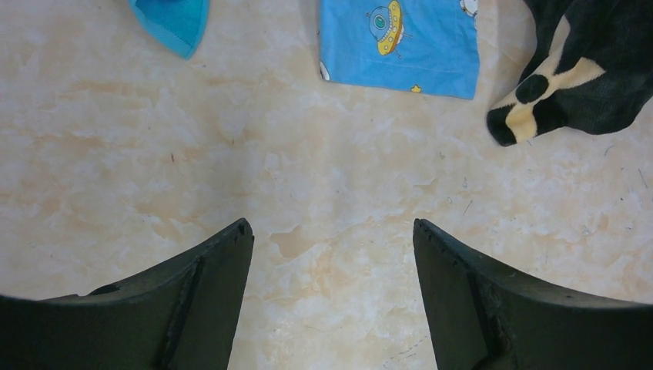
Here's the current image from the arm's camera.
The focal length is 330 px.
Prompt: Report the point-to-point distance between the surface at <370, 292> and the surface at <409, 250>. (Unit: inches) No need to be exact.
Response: 2 inches

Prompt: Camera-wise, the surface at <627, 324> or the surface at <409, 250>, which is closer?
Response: the surface at <627, 324>

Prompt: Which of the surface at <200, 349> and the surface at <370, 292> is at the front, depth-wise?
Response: the surface at <200, 349>

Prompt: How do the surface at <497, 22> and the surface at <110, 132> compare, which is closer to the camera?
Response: the surface at <110, 132>

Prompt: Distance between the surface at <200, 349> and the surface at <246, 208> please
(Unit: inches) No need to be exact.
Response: 9 inches

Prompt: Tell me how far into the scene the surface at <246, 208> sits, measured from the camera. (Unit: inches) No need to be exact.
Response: 12 inches

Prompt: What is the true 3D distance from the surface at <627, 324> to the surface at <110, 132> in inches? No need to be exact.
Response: 14 inches

